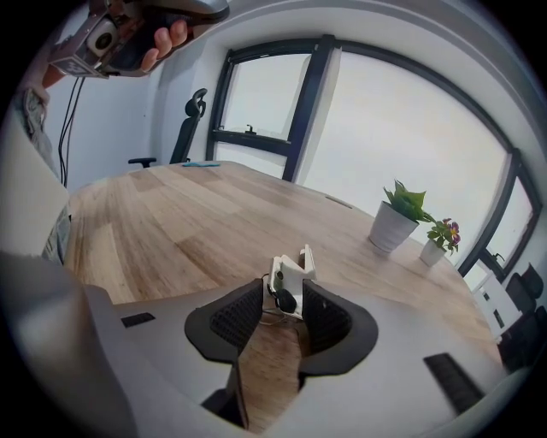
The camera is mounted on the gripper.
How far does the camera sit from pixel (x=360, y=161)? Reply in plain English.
From the viewpoint of this photo, pixel (x=360, y=161) is 0.714 m away.
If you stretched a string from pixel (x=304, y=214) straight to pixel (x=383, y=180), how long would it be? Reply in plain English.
In the real scene, pixel (x=304, y=214) and pixel (x=383, y=180) are separated by 0.744 m, point to point.
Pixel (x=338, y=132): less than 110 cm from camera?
yep
